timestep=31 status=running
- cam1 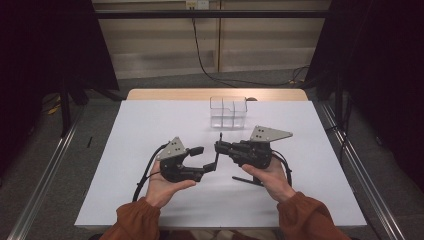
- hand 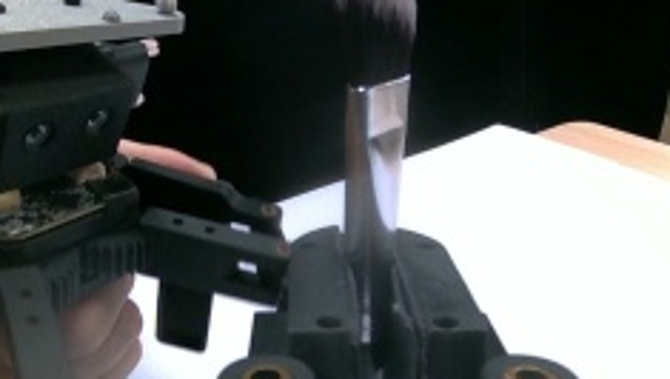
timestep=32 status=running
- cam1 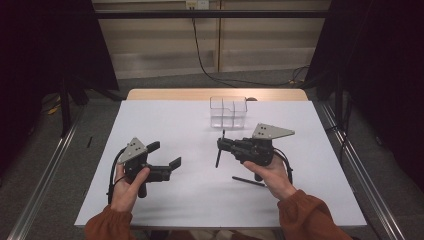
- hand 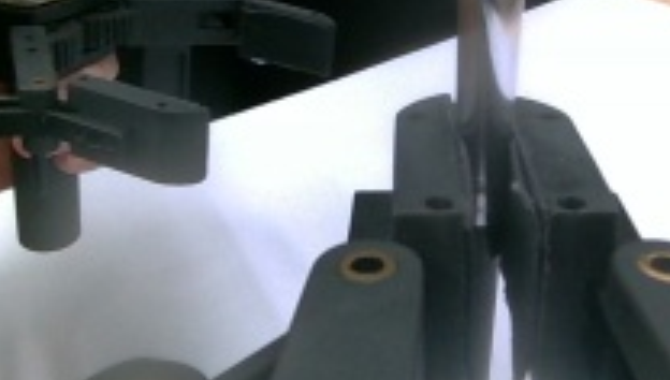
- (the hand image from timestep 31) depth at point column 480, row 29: 107.8 cm
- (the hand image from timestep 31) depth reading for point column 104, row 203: 18.3 cm
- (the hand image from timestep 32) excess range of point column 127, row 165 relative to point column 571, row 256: 12.3 cm
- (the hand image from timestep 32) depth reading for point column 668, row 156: 35.8 cm
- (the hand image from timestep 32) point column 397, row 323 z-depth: 5.6 cm
